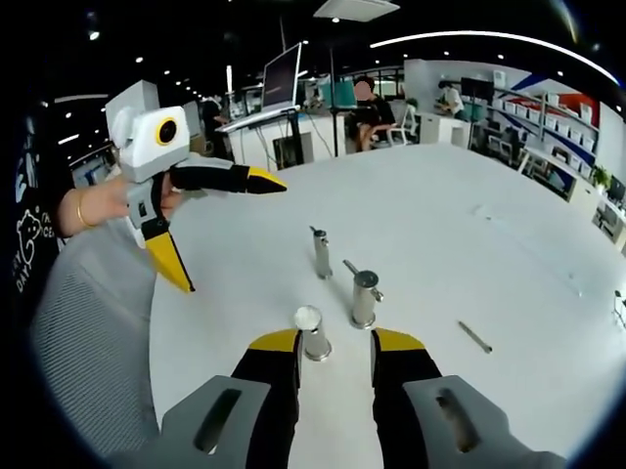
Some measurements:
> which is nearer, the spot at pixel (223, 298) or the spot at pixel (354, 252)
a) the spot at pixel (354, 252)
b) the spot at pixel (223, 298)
b
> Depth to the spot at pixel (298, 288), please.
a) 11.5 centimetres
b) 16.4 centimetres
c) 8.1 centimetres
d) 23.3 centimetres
d
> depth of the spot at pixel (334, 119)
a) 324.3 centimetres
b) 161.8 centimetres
b
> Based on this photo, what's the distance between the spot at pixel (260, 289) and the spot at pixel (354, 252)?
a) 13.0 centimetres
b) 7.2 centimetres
a
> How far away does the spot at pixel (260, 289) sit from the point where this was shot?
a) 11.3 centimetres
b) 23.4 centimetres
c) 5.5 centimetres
b
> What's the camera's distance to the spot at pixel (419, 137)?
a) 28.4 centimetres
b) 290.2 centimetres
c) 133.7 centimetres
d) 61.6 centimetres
b
